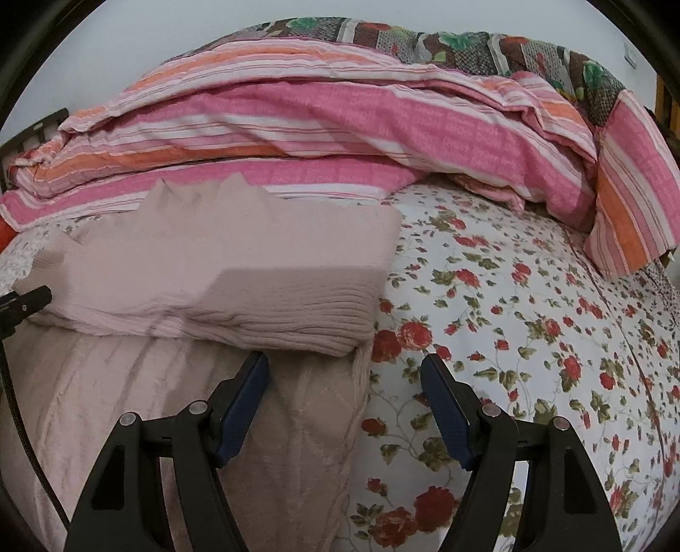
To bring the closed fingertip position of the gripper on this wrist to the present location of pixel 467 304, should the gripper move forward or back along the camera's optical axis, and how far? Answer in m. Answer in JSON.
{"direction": "forward", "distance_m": 0.032}

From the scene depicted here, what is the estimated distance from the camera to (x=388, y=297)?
16.5cm

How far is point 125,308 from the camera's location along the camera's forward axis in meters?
0.11

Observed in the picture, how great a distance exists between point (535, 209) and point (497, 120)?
180 mm

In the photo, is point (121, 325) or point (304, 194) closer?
point (121, 325)

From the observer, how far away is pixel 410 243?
21.6 cm

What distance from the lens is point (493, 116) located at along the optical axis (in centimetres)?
23.5

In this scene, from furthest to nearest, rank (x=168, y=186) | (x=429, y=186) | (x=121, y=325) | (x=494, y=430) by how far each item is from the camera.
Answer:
(x=429, y=186), (x=168, y=186), (x=121, y=325), (x=494, y=430)

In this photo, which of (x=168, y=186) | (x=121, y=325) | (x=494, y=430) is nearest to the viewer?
(x=494, y=430)

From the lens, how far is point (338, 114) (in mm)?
252

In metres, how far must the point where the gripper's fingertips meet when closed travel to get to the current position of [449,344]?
0.06

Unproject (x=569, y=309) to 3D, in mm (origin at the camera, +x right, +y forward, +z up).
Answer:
(192, 163, -17)

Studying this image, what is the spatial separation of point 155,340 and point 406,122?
31.4cm

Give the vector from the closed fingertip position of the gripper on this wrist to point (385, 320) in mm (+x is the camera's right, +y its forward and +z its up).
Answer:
(22, 19, 19)

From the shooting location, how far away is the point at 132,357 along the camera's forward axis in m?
0.10

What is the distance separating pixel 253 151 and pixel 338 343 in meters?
0.31

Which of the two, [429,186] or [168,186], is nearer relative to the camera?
[168,186]

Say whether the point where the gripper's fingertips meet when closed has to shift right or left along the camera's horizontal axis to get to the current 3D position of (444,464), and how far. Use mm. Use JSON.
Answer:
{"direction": "right", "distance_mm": 39}

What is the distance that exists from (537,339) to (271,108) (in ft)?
1.17

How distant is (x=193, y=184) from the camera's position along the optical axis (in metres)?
0.27

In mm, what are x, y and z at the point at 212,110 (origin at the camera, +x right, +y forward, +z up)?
(-177, 255, 238)

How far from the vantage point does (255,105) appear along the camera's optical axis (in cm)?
25.5

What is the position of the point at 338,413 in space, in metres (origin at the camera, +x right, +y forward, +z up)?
(-0.003, 0.097, -0.050)

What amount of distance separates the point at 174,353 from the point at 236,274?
0.06 meters

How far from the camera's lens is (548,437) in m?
0.06

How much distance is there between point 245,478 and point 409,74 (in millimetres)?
400

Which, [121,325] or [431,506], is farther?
[121,325]
